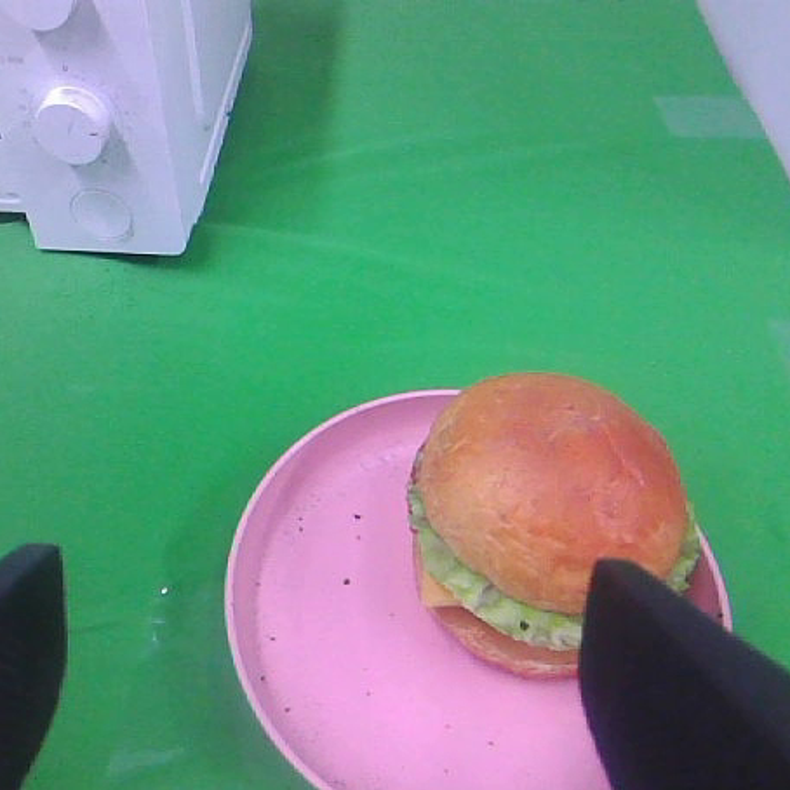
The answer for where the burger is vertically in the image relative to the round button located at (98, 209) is down.
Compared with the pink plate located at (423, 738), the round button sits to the left in the photo.
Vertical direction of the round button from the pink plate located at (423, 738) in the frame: up
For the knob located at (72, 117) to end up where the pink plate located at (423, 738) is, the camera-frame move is 168 mm to the right, 279 mm down and 83 mm back.
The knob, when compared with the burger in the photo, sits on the left.
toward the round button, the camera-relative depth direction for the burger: farther
